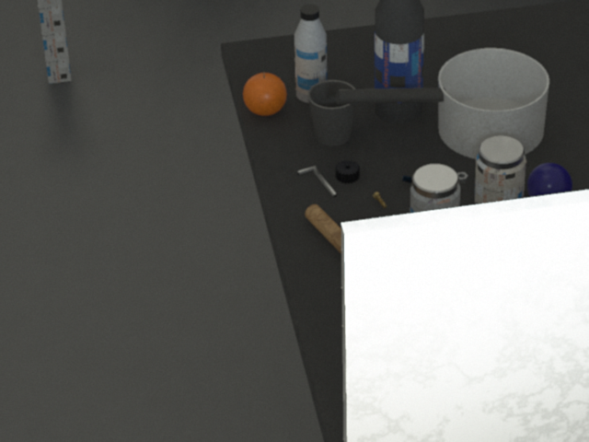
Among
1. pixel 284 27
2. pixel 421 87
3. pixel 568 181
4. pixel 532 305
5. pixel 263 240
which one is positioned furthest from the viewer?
pixel 284 27

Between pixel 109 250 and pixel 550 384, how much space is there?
5.638ft

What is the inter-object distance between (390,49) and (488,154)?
26.1 centimetres

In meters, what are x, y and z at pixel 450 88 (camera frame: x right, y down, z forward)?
(0.247, -0.209, 2.951)

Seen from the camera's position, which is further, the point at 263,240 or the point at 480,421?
the point at 263,240

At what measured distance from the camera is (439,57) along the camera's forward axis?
10.152ft

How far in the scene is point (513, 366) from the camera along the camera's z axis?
2.129 meters

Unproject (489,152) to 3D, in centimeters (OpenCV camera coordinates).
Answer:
(28.4, -10.0, 272.3)

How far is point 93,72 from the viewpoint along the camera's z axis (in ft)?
13.850

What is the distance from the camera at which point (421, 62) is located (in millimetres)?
2904

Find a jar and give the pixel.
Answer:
(500,170)

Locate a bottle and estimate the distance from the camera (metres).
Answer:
(309, 52), 2.942 metres

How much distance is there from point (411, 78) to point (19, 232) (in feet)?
3.857

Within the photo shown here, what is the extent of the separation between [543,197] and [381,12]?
90.5 centimetres

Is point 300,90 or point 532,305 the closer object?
point 532,305

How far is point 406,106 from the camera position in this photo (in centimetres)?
293.5

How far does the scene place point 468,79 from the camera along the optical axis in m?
2.968

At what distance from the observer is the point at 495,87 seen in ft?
9.789

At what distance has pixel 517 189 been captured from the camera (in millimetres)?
2742
